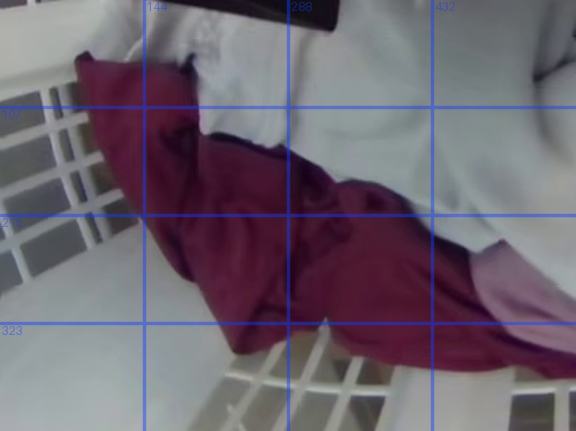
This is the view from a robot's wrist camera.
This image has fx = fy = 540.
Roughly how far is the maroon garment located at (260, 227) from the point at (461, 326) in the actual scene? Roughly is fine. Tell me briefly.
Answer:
Estimated: 0.08 m.
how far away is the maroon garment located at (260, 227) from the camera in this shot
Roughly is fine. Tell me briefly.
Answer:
Roughly 0.20 m.
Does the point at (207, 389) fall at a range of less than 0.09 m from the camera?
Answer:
nope
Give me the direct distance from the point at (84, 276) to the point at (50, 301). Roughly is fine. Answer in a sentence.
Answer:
It comes to 0.02 m.
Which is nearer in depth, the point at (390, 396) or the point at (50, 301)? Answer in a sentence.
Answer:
The point at (390, 396) is nearer.
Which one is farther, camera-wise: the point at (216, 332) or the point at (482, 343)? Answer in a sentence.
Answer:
My answer is the point at (216, 332).
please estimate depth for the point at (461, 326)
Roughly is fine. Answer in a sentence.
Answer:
That's 0.16 m.
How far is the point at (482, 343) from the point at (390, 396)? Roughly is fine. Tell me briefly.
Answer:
Roughly 0.04 m in a straight line.
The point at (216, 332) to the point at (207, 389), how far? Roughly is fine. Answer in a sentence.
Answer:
It's about 0.03 m.
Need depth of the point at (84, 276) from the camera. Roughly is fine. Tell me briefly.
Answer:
About 0.24 m.
